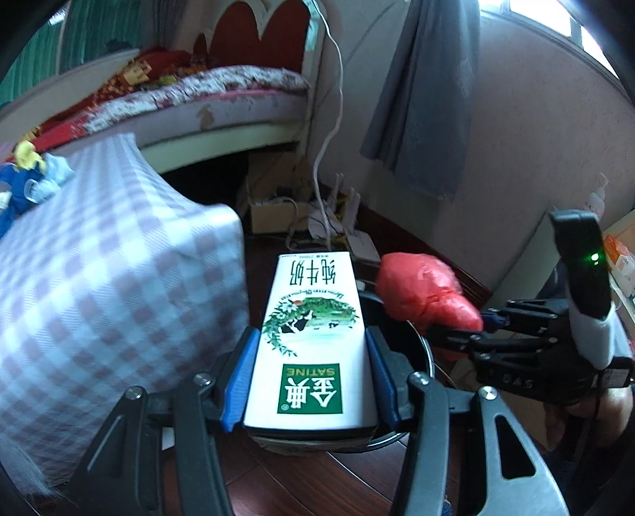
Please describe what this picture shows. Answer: The picture shows a bedroom with a bed, a checked fabric covering and a curtain, viewed from behind a black gripper in the foreground, with a second gripper device visible on the right.
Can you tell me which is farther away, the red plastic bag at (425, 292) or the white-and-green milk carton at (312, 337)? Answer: the red plastic bag
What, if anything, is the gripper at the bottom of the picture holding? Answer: The gripper is holding a white and green milk carton.
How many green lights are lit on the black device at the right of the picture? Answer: There is one green light lit on the device.
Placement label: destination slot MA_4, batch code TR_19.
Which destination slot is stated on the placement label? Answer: The stated destination slot is MA_4.
